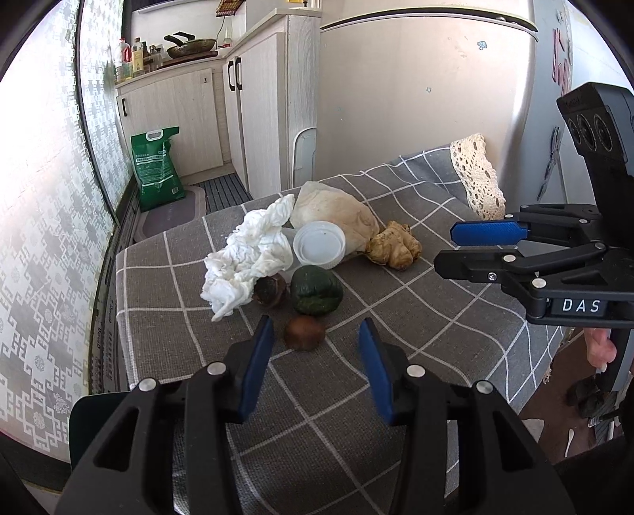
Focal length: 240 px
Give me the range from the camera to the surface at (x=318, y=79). Approx. 39.0 centimeters.
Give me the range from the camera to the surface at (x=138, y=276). Approx. 11.7 centimeters.
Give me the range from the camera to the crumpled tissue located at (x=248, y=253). Approx. 13.5 centimeters.
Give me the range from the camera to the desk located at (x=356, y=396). Approx. 8.8 centimeters.
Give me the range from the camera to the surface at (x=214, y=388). Approx. 6.5 centimeters.
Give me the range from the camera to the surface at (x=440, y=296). Approx. 13.9 centimeters.
